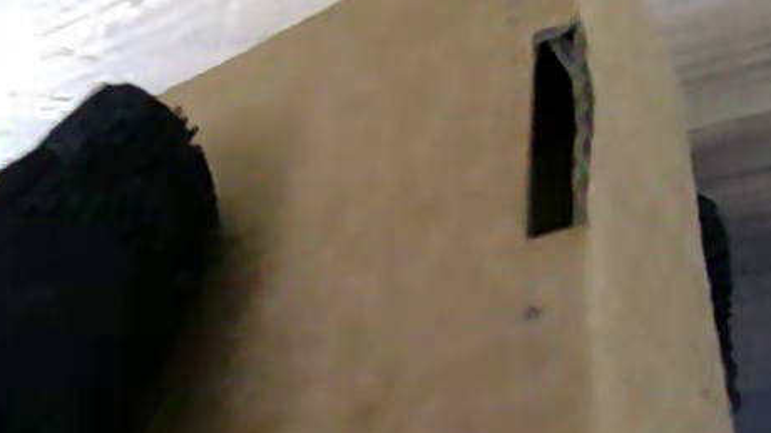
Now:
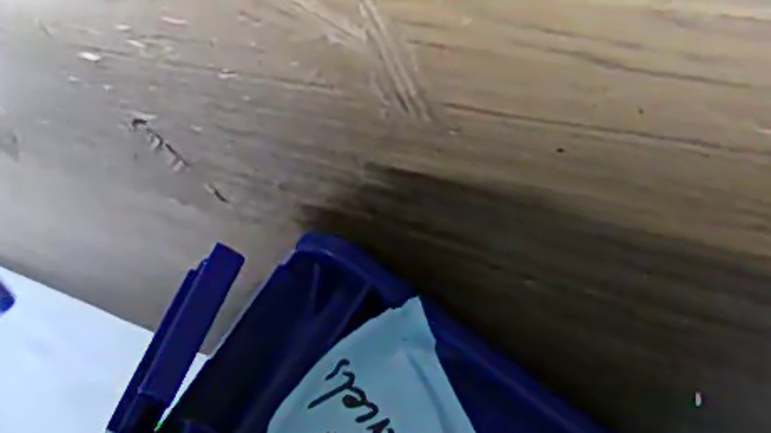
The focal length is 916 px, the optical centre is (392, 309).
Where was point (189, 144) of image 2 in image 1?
hidden
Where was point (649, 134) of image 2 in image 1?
hidden
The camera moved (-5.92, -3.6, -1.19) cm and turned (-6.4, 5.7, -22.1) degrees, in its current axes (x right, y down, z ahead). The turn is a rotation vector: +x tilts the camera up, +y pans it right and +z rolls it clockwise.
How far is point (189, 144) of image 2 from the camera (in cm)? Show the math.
Same point in image 1: hidden, so can't triangulate
Depth ≈ 41.1 cm
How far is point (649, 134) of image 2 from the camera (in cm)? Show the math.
Same point in image 1: hidden, so can't triangulate
Depth ≈ 25.4 cm
